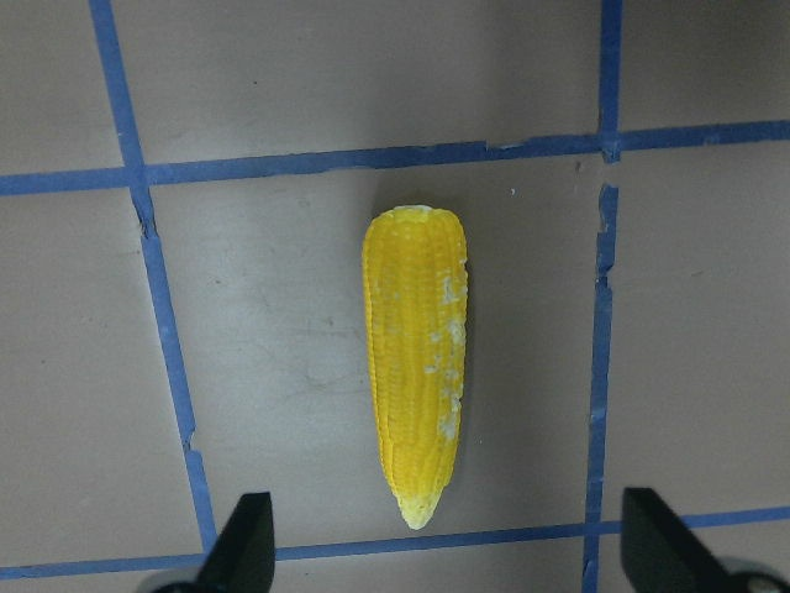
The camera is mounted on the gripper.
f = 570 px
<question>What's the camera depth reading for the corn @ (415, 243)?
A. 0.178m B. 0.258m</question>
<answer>B</answer>
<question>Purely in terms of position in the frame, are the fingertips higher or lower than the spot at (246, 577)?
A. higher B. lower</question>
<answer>A</answer>
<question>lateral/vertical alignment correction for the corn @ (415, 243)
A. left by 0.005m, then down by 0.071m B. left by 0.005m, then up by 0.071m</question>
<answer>B</answer>
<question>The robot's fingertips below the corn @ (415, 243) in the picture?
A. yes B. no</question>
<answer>A</answer>
